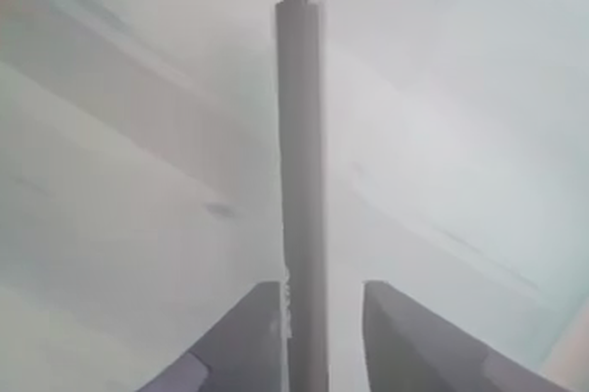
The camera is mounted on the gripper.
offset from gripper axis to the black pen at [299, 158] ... Left by 0.01 metres, then up by 0.02 metres.
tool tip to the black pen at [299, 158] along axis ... 0.03 metres.
